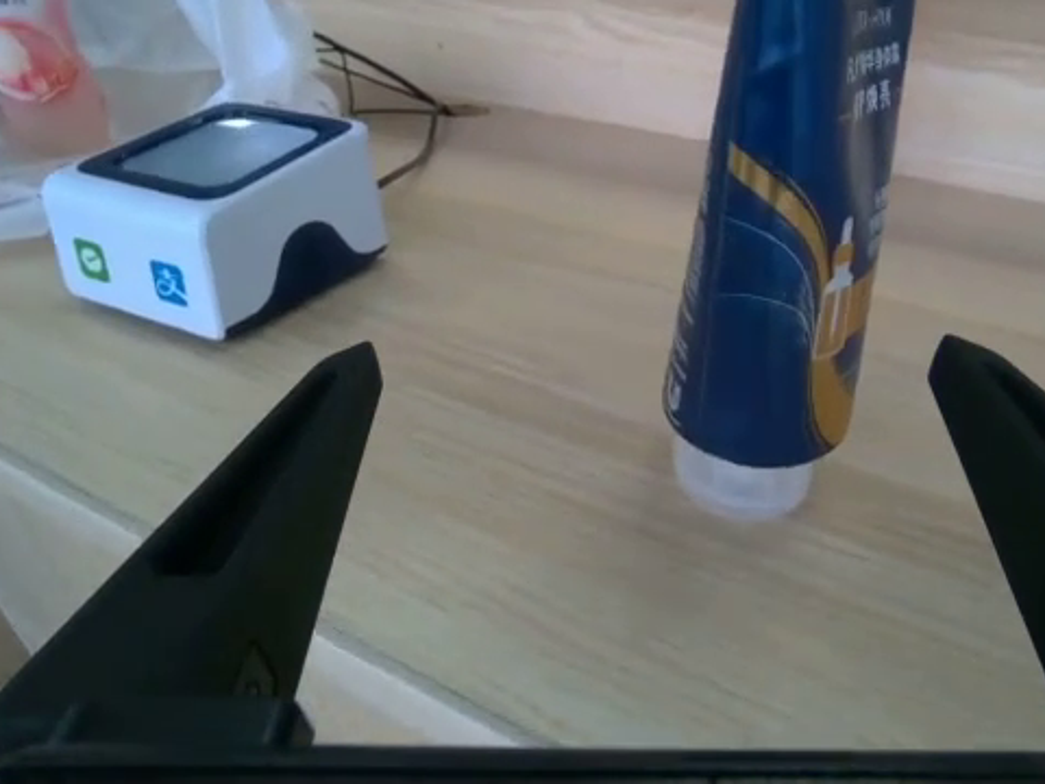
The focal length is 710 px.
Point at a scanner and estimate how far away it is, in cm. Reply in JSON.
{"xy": [210, 214], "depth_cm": 28.4}
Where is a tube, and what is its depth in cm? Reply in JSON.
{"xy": [789, 260], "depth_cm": 16.9}
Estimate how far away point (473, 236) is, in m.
0.416
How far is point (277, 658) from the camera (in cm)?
8.1
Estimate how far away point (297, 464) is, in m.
0.090
